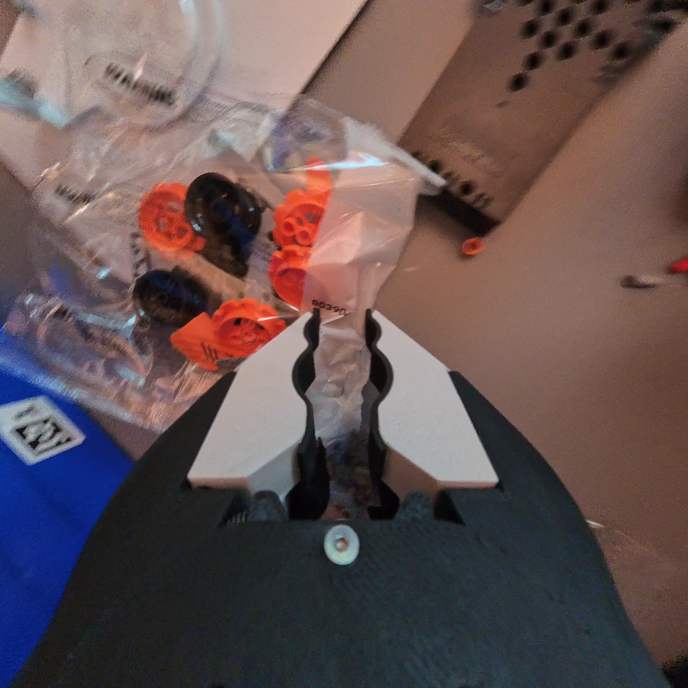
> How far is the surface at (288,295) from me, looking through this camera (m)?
0.138
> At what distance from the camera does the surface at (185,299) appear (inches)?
5.8
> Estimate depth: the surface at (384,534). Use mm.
50
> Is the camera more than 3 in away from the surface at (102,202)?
Yes.
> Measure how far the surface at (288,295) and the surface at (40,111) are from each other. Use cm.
18.0
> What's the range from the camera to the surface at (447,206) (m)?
0.137
